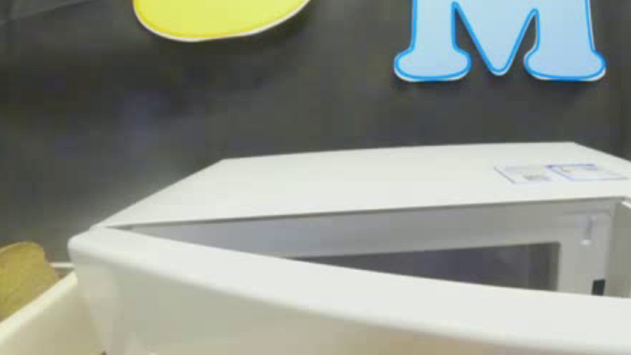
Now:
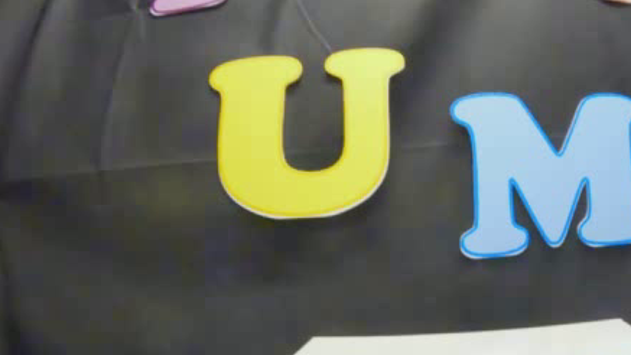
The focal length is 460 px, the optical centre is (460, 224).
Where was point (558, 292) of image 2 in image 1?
[500, 123]
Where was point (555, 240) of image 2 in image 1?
[499, 67]
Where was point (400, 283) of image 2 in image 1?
[325, 114]
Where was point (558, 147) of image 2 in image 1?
out of view
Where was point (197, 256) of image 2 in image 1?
[104, 96]
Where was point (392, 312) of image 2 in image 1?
[314, 147]
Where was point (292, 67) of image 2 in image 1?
out of view
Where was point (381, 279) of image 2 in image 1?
[304, 110]
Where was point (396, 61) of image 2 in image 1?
out of view
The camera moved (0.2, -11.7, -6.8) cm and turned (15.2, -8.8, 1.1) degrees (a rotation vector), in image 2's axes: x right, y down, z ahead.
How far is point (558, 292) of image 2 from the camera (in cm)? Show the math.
In image 1: (500, 123)
Lens distortion: too large to triangulate
Depth ≈ 81.0 cm
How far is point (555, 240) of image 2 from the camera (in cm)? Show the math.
In image 1: (499, 67)
Lens distortion: too large to triangulate
Depth ≈ 80.8 cm
